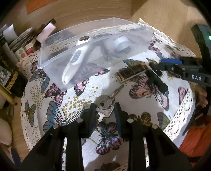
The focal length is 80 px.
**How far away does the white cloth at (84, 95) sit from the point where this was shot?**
Around 13.6 centimetres.

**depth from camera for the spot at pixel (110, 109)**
The depth is 12.1 centimetres.

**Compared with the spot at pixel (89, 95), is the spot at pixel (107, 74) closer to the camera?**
No

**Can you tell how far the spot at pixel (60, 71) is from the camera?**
It's roughly 10.4 centimetres from the lens.

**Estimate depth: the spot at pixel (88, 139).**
The camera is 9.5 centimetres from the spot at pixel (88, 139).

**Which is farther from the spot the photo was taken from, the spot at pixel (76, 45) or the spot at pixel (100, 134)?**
The spot at pixel (76, 45) is deeper.

